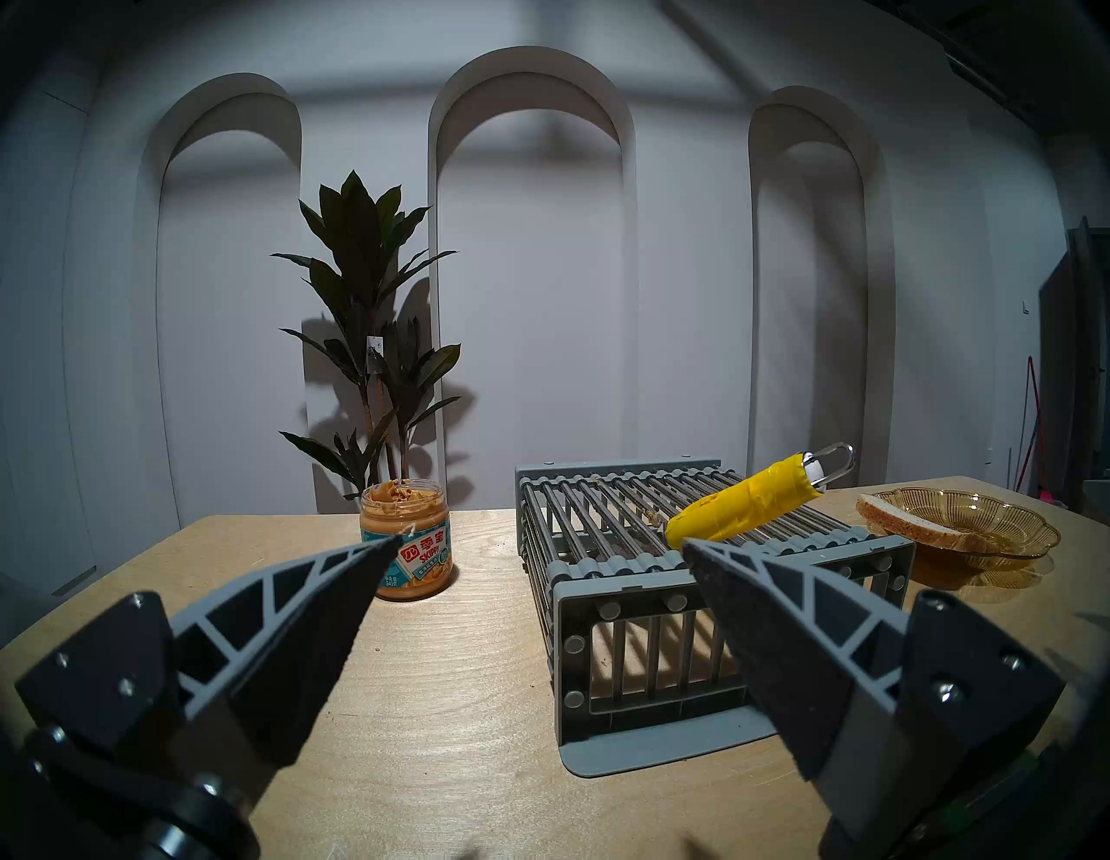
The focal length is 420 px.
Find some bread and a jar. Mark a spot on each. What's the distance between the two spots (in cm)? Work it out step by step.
Bread: pixel (873, 509), depth ~ 36.1 cm
Jar: pixel (402, 506), depth ~ 33.4 cm
Offset across the image ~ 42.4 cm
Depth offset = 36.1 - 33.4 = 2.7 cm
Straight-line distance = sqrt(offset across the image**2 + depth offset**2) = sqrt(42.4**2 + 2.7**2) = 42.5 cm
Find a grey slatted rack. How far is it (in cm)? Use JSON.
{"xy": [638, 703], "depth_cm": 20.7}
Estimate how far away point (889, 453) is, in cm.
182.7
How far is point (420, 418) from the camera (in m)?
1.54
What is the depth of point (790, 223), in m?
1.84
